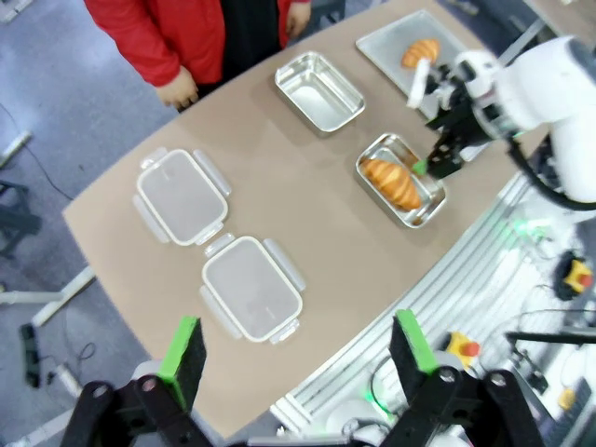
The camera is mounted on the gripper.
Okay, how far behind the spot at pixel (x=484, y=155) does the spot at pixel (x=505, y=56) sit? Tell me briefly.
Just about 0.760 meters.
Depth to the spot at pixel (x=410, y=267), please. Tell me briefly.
I'd estimate 0.669 meters.
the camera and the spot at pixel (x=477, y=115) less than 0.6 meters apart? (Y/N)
Y
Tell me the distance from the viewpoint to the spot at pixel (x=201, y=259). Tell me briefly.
The spot at pixel (x=201, y=259) sits about 0.635 meters away.
